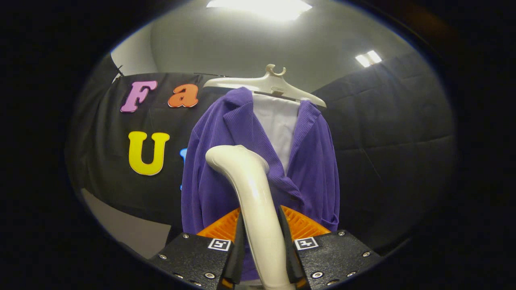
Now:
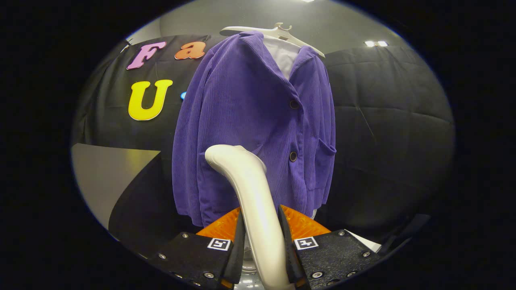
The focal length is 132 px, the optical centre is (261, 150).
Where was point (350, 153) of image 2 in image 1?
[357, 197]
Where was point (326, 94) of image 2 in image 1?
[330, 167]
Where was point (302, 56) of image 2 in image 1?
[303, 125]
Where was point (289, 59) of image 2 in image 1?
[287, 130]
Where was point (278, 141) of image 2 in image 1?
hidden
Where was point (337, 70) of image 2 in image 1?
[336, 106]
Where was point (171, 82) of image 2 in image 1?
[167, 136]
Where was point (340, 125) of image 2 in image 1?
[345, 170]
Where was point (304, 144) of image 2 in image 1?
hidden
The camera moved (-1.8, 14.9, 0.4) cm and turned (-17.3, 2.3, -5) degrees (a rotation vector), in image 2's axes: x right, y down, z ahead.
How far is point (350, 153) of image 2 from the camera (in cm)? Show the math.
Same point in image 1: (357, 197)
Lens distortion: too large to triangulate
Depth: about 65.7 cm
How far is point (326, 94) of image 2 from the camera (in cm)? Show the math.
Same point in image 1: (330, 167)
Lens distortion: too large to triangulate
Depth: about 30.3 cm
